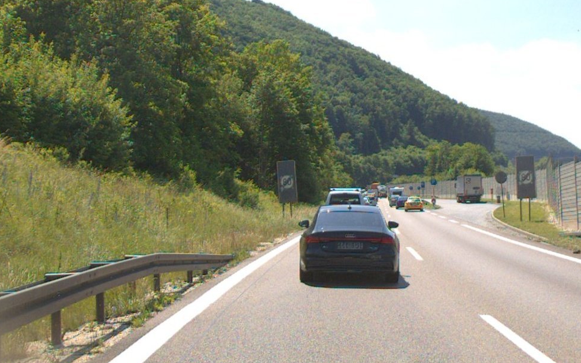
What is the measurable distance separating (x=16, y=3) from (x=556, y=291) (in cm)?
4155

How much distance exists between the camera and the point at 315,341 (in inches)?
410

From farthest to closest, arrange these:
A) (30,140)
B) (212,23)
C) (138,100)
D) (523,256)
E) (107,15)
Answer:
(212,23) → (107,15) → (138,100) → (30,140) → (523,256)

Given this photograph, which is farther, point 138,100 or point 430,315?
point 138,100

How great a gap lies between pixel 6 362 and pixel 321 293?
7503mm

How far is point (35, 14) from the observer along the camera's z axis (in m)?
52.8

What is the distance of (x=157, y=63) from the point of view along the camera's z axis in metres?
59.9

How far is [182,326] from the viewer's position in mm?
11726

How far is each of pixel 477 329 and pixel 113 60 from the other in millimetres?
43218

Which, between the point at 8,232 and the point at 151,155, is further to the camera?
the point at 151,155

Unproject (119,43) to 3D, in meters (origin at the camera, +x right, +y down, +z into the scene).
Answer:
(-8.88, -6.84, 50.91)

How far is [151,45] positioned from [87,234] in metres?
29.6

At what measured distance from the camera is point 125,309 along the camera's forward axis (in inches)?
519

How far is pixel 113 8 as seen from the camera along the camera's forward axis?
53.3 metres

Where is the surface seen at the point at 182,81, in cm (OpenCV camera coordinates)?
(-603, -534, 5453)

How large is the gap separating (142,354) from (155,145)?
42.1 meters

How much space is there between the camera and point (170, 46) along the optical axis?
53245 mm

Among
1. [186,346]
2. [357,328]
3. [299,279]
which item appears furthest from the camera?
[299,279]

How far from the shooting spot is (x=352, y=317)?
1269cm

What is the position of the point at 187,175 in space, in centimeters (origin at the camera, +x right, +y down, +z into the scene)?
(-571, -32, 5404)

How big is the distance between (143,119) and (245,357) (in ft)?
142

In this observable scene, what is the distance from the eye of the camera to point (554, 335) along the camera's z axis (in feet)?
36.4

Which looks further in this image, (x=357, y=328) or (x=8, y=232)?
(x=8, y=232)
